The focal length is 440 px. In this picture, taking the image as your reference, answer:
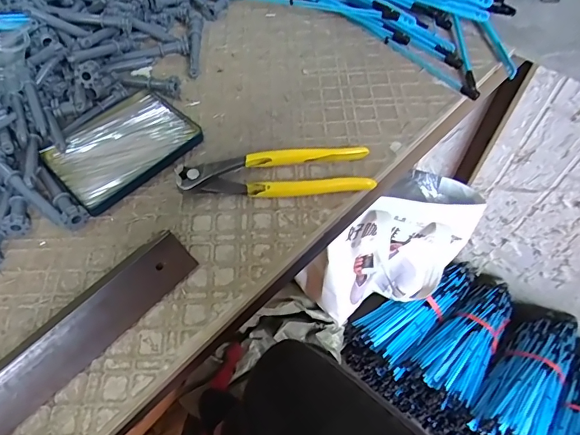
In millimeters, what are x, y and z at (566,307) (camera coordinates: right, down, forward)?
(542, 177, 912)

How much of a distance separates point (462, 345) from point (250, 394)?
0.533 m

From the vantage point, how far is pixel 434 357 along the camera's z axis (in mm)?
860

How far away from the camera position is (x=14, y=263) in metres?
0.335

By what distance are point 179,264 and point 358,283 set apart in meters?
0.540

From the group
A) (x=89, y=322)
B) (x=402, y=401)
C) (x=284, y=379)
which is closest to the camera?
(x=89, y=322)

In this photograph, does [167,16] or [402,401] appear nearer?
[167,16]

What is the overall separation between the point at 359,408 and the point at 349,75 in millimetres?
342

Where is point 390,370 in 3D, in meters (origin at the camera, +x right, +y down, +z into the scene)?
(0.194, 0.300, 0.873)

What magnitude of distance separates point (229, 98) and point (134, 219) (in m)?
0.164

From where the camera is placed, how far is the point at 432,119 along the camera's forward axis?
42.7 centimetres

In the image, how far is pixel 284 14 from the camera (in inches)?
20.45

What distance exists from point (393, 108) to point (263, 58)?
15.7 cm

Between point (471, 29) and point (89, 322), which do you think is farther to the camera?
point (471, 29)

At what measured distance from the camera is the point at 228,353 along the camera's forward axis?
949mm

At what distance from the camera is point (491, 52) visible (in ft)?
1.545

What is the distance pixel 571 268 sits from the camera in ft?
2.740

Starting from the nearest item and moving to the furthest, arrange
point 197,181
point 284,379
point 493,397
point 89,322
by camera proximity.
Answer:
point 89,322 → point 197,181 → point 284,379 → point 493,397

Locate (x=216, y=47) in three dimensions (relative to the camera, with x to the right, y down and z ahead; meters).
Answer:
(-0.085, -0.194, 0.491)

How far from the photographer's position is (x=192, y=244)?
34.8 centimetres

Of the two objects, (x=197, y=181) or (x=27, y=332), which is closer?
(x=27, y=332)

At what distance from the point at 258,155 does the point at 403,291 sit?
1.973 feet

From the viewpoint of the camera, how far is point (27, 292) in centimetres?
32.2
